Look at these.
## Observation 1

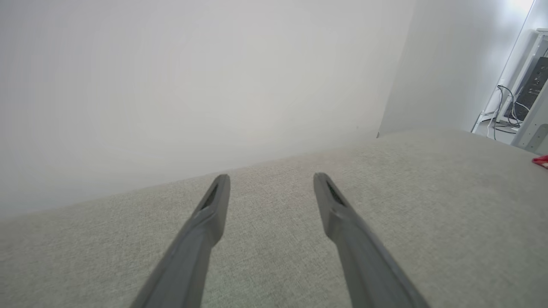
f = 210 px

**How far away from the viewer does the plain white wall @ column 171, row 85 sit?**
Its depth is about 34.8 cm.

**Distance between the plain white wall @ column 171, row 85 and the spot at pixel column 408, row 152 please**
About 40.6 cm, straight-line.

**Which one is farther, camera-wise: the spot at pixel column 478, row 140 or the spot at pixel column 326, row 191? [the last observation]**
The spot at pixel column 478, row 140 is further.

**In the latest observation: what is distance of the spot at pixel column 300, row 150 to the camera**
Somewhere near 54.9 cm.

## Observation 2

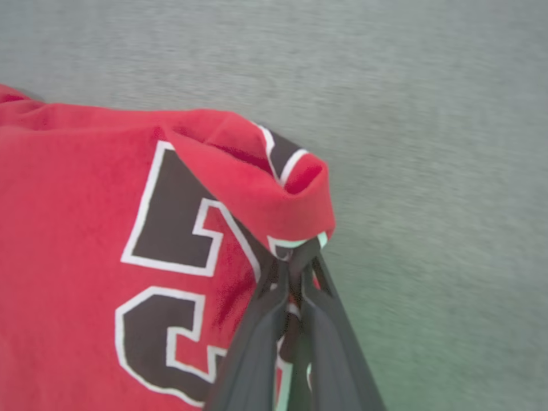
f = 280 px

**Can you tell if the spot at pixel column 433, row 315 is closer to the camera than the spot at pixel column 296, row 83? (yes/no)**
yes

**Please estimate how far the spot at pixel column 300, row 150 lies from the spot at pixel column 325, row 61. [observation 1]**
Best guess: 21.9 cm.

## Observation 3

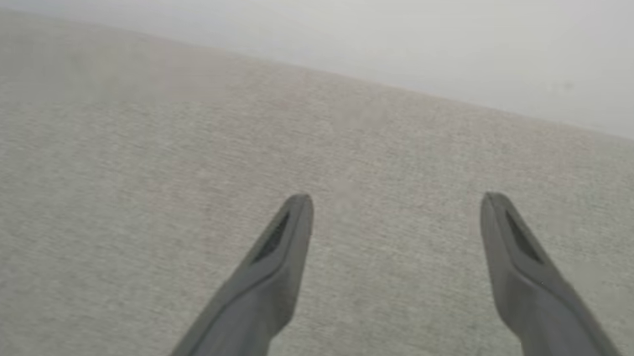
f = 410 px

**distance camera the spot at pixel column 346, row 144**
That's 28.7 cm.

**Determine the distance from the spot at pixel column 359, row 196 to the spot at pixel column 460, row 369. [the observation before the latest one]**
Somewhere around 9.3 cm.

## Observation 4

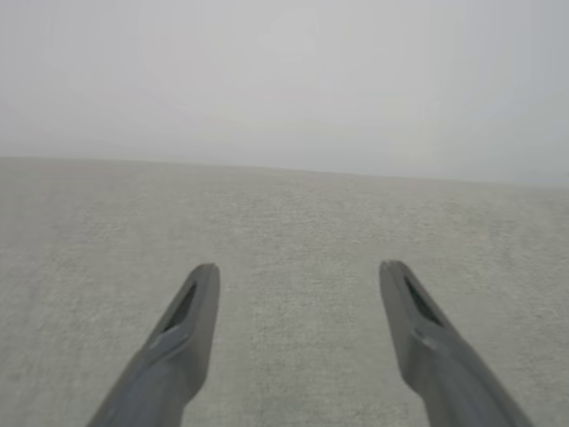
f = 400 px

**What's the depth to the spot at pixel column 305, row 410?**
18.4 cm.

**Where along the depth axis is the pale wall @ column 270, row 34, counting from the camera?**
Roughly 49.5 cm from the viewpoint.

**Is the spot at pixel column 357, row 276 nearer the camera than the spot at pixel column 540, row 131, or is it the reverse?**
The spot at pixel column 357, row 276 is closer to the camera.

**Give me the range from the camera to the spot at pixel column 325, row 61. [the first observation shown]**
I'd say 47.0 cm.

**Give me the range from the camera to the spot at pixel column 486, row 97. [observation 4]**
Roughly 57.2 cm from the viewpoint.

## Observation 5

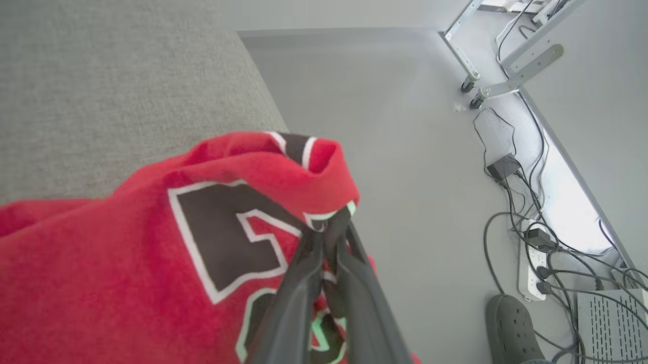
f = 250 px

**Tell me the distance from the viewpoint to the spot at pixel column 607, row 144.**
Roughly 59.9 cm from the viewpoint.

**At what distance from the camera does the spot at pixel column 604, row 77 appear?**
I'd estimate 58.1 cm.

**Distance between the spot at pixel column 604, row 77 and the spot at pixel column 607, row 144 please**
approx 16.5 cm

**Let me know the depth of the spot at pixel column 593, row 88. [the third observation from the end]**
About 43.3 cm from the camera.

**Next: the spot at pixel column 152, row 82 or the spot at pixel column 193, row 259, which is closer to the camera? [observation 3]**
The spot at pixel column 193, row 259, it seems.

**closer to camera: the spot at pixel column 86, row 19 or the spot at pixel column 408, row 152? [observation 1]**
The spot at pixel column 86, row 19 is the nearer one.

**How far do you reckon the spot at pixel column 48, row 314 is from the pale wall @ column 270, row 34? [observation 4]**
About 40.2 cm apart.

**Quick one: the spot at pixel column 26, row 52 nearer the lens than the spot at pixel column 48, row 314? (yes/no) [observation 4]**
no

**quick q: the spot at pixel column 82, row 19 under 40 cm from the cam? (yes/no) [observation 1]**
yes

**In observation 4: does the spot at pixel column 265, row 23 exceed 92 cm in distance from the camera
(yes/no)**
no

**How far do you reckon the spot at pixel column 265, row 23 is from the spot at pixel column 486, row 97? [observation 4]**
Close to 32.9 cm.

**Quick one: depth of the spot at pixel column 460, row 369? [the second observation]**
Maybe 12.5 cm.

